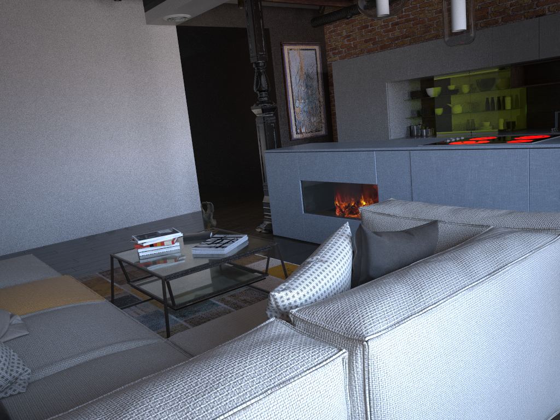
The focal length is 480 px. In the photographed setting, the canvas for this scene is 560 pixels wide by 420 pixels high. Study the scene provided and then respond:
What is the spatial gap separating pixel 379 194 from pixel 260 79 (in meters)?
1.89

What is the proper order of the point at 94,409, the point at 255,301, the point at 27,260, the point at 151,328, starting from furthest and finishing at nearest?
the point at 27,260, the point at 255,301, the point at 151,328, the point at 94,409

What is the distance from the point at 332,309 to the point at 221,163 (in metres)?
7.87

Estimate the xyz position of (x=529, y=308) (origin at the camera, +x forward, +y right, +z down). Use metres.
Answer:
(1.46, 0.75, 0.29)

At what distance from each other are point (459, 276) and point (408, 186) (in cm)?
208

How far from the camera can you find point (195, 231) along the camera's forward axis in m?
5.38

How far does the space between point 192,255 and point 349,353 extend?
186 centimetres

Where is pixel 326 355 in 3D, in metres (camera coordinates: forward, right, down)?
(1.00, 0.10, 0.29)

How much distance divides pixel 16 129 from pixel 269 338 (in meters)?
5.10

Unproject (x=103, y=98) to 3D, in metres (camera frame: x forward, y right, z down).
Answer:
(5.71, -2.08, -1.35)

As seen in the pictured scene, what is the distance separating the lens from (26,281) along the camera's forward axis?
2809 millimetres

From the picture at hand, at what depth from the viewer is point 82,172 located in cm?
564

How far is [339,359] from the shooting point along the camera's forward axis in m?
1.00

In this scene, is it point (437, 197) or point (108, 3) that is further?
point (108, 3)

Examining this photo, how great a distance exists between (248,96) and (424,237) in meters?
6.54

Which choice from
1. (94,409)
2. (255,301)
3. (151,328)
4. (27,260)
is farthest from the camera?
(27,260)

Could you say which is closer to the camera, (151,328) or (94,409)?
(94,409)

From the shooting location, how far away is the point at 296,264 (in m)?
3.78

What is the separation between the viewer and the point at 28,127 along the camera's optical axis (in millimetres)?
5250

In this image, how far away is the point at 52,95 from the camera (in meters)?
5.37

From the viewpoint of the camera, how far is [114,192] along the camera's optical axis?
232 inches

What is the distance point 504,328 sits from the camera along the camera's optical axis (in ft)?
4.48

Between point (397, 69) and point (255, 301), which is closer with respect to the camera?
point (255, 301)
